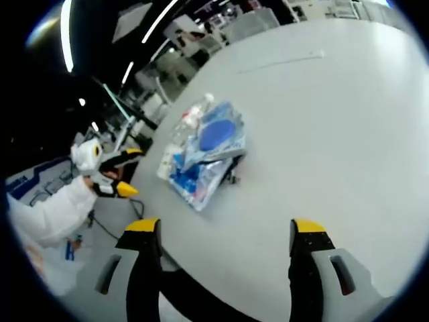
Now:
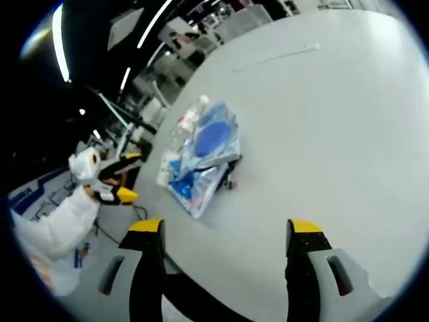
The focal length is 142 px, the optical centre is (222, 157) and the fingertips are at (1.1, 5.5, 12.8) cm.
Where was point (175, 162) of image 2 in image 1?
[178, 155]
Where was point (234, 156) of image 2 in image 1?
[240, 151]
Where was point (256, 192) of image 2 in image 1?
[259, 189]
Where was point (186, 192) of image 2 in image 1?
[188, 186]
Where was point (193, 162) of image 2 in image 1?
[198, 155]
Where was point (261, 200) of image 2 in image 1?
[264, 196]
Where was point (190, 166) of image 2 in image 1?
[195, 159]
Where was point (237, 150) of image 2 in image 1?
[243, 146]
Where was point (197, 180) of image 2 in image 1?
[202, 172]
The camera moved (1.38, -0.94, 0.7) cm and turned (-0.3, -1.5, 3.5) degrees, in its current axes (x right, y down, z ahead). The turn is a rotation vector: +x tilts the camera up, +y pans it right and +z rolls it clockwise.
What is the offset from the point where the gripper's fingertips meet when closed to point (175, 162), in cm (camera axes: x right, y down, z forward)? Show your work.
Match in image 1: (178, 155)
Lens distortion: small
Corrected for the turn = (178, 155) rotated by (0.3, 1.5, -3.5) degrees = (182, 157)
Disparity in x = 182 - 175 = 7 px, too small to triangulate
Depth by eye ≈ 29.2 cm
Right of the camera ≈ -10.0 cm
Down from the camera ≈ 1.0 cm
Offset = (right, down, depth) - fingertips = (-10.0, 1.0, 29.2) - (1.1, 5.5, 12.8) = (-11.1, -4.5, 16.4) cm
If I closed now, would that point be between the fingertips? no
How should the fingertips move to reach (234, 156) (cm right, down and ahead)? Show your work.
Match in image 1: (240, 151)
Lens distortion: small
Corrected for the turn = (240, 151) rotated by (0.3, 1.5, -3.5) degrees = (243, 149)
Disparity in x = 243 - 234 = 9 px, too small to triangulate
Depth by eye ≈ 19.2 cm
Right of the camera = (x - centre x) * depth / focal length = (234 - 222) * 19.2 / 142 = 1.6 cm
Down from the camera = (y - centre y) * depth / focal length = (156 - 157) * 19.2 / 142 = -0.1 cm
Offset = (right, down, depth) - fingertips = (1.6, -0.1, 19.2) - (1.1, 5.5, 12.8) = (0.5, -5.6, 6.4) cm
If I closed now, would that point be between the fingertips? no
